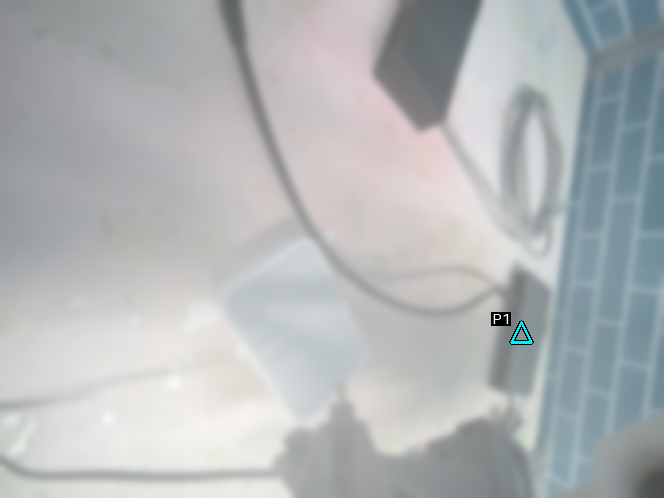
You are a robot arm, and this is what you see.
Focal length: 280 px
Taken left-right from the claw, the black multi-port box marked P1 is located 26 centimeters to the right.
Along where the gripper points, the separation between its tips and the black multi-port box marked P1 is 25 centimeters.
